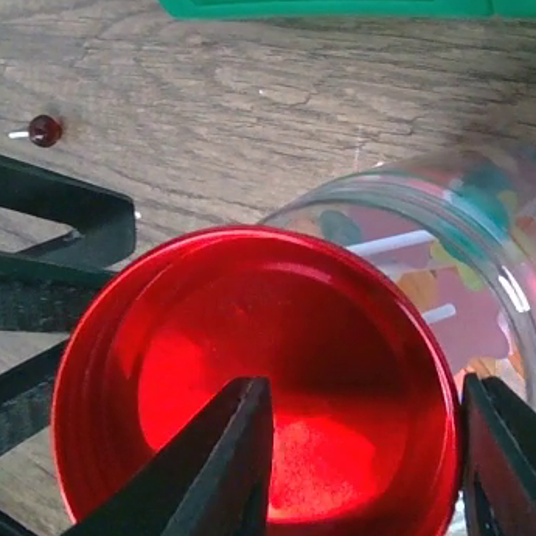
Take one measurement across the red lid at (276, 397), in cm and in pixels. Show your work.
Physical size ≈ 6.1 cm
Edge pixels: (69, 346), (457, 443)
Apparent size = sqrt((457 - 69)^2 + (443 - 346)^2) = 400 px
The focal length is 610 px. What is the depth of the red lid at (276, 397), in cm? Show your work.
Depth = focal length * physical size / apparent size = 610 * 6.1 / 400 = 9.3 cm
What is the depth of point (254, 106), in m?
0.25
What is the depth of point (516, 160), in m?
0.17
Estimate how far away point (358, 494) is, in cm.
9.7
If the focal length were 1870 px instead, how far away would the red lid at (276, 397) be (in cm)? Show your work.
Depth = focal length * physical size / apparent size = 1870 * 6.1 / 400 = 28.5 cm
